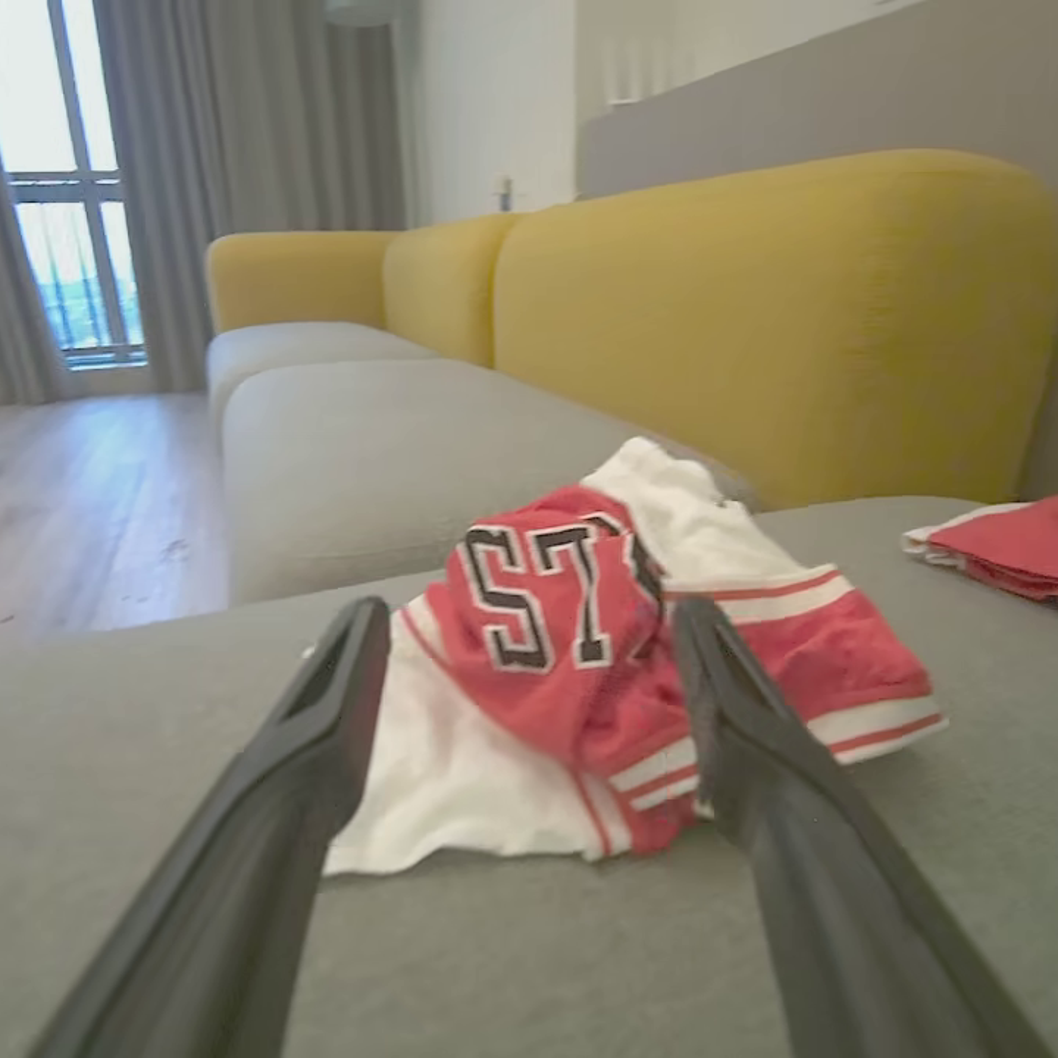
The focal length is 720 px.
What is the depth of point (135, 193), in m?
3.087
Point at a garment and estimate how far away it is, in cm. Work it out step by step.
Pixel: (535, 751)
Edge pixels: (517, 512), (659, 848)
Apparent size = √((659 - 517)² + (848 - 512)²) = 365 px
True size ≈ 13.4 cm
Depth = focal length · true size / apparent size = 720 · 13.4 / 365 = 26.4 cm
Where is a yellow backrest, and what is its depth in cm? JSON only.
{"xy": [797, 313], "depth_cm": 78.2}
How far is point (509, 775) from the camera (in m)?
0.259
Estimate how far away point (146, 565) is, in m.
1.479
